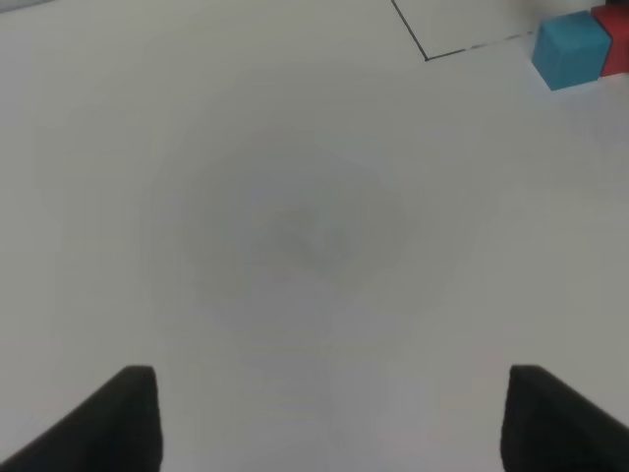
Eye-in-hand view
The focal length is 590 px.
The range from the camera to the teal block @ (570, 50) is 42 centimetres.
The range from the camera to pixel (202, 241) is 39 centimetres.
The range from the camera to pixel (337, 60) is 48 centimetres.
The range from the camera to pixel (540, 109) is 43 centimetres.
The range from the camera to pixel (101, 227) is 40 centimetres.
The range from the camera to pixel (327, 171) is 41 centimetres.
